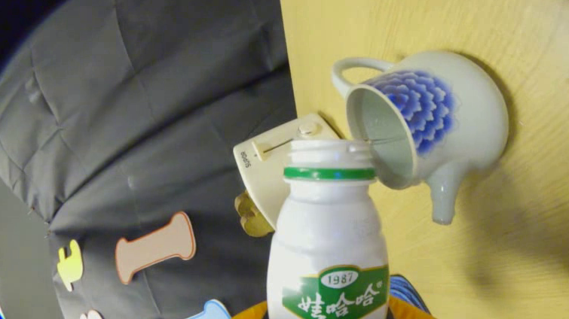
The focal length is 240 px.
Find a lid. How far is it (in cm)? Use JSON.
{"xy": [322, 159], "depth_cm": 8.2}
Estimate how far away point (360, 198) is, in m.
0.087
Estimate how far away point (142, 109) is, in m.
0.335
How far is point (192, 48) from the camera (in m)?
0.351
